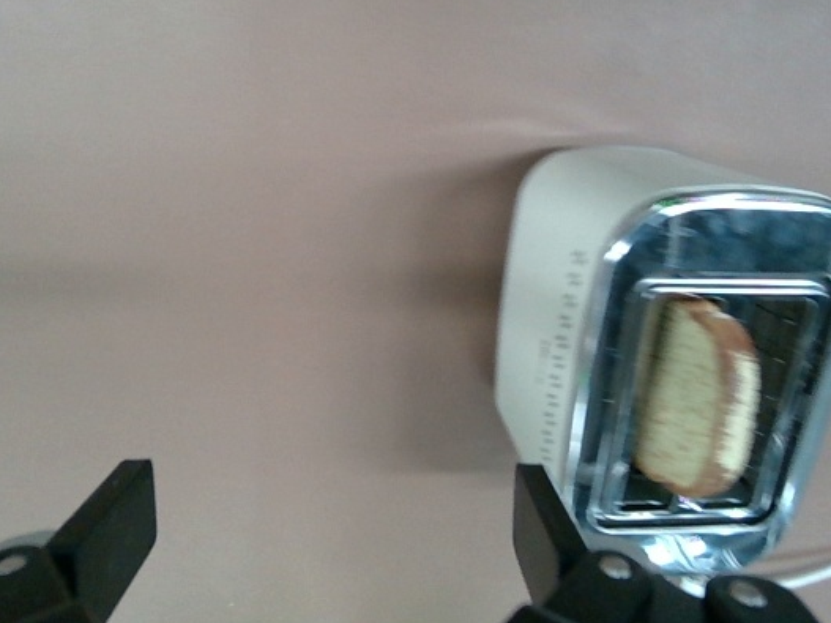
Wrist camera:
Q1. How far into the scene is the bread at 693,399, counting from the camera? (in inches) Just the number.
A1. 12.6

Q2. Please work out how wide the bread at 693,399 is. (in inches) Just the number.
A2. 2.6

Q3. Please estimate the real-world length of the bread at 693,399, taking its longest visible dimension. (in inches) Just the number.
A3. 4.2

